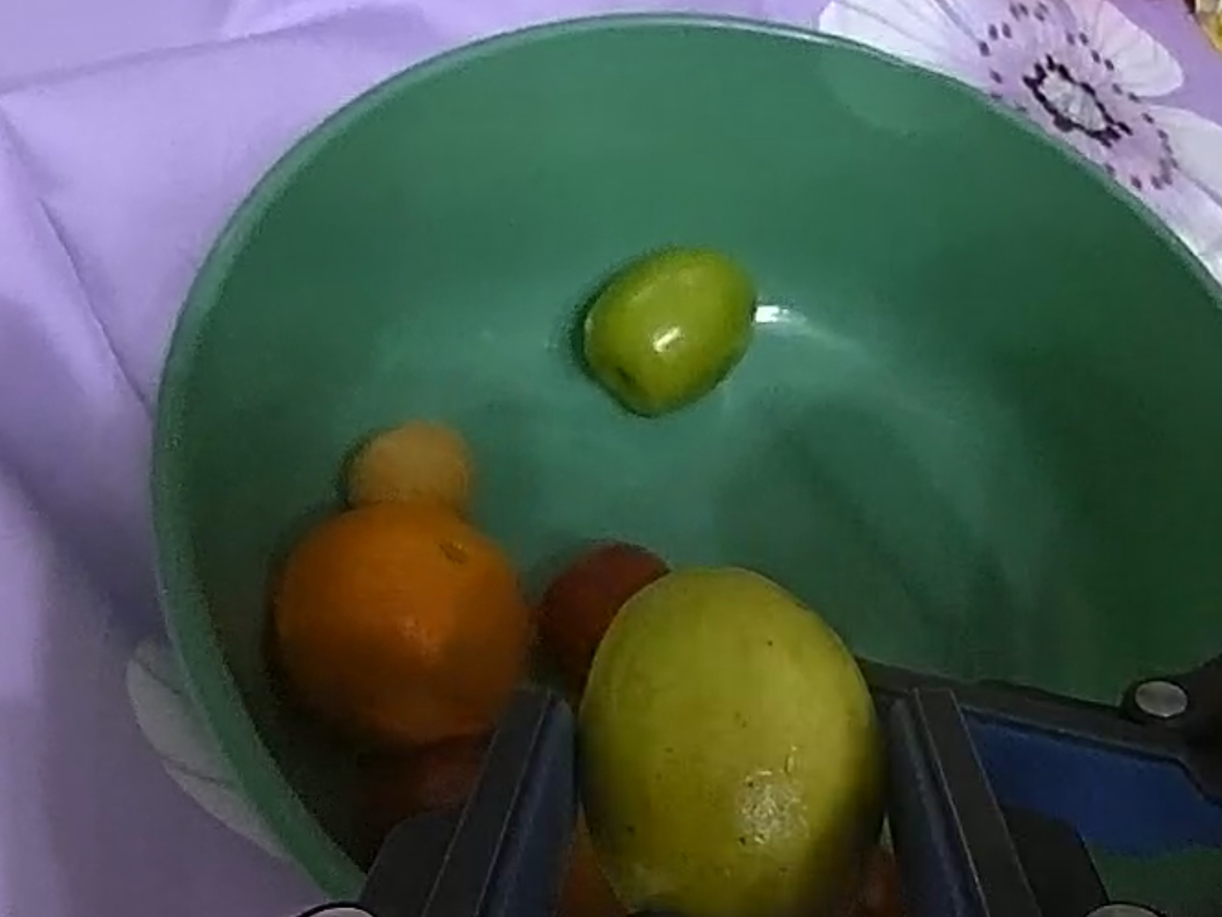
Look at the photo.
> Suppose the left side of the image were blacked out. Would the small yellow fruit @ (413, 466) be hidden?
Yes
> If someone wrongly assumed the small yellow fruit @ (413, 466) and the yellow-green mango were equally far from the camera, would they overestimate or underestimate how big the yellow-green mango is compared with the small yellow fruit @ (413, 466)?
Overestimate
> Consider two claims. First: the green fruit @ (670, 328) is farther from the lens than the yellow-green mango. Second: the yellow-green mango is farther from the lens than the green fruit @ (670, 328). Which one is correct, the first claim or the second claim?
The first claim
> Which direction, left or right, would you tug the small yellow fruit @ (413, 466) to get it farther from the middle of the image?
Left
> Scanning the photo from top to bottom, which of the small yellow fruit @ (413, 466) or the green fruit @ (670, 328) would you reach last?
The small yellow fruit
